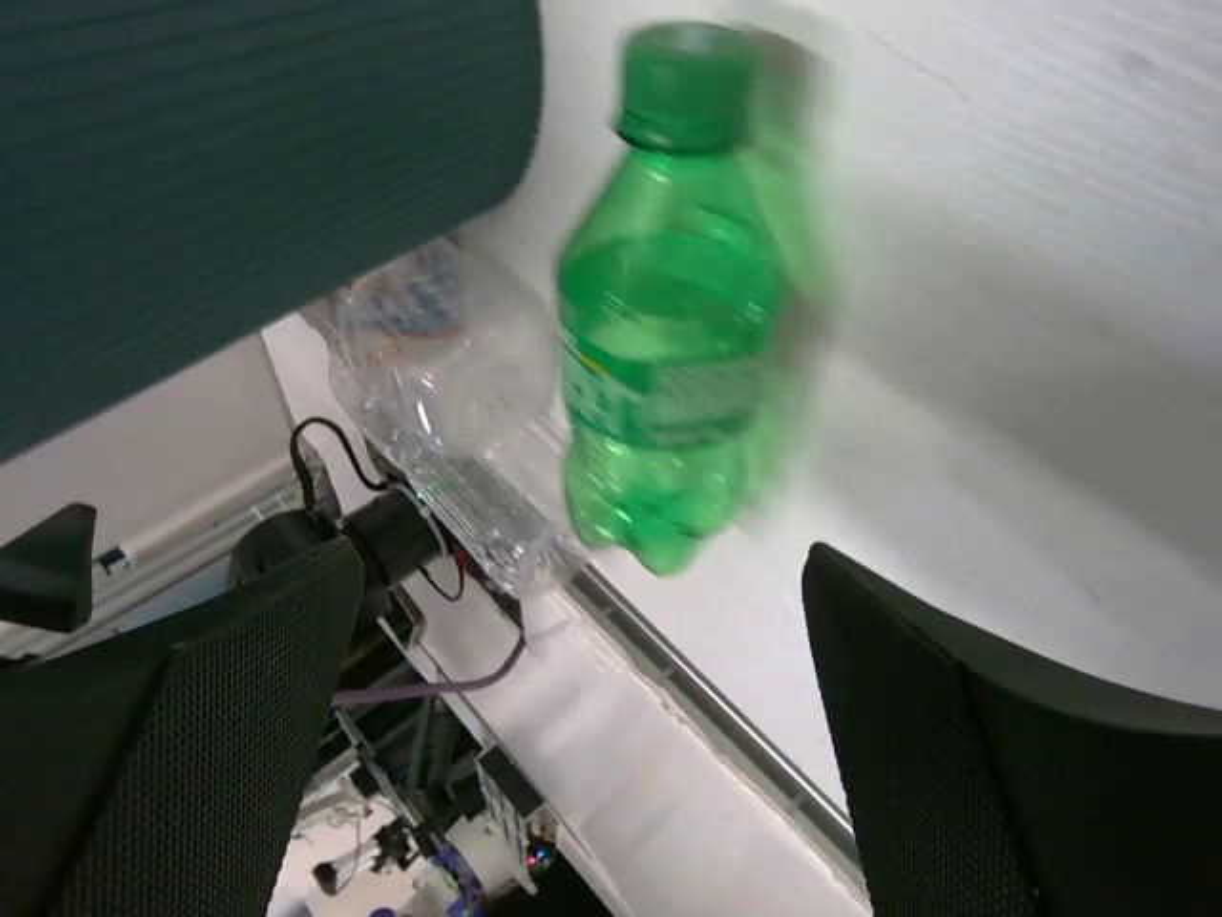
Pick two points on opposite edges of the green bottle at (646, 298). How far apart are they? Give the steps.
Physical size: about 5.6 cm
Opposite edges: (562, 302), (780, 294)
Size in pixels = sqrt((780 - 562)^2 + (302 - 294)^2) = 218 px
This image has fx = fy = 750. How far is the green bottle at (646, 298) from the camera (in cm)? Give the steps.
Distance from the camera = focal length * physical size / size in pixels = 750 * 5.6 / 218 = 19.3 cm
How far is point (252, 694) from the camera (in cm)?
10.6
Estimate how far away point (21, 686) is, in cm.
7.6
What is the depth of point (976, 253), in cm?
16.5
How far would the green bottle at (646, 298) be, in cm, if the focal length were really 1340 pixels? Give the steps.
Distance from the camera = focal length * physical size / size in pixels = 1340 * 5.6 / 218 = 34.4 cm
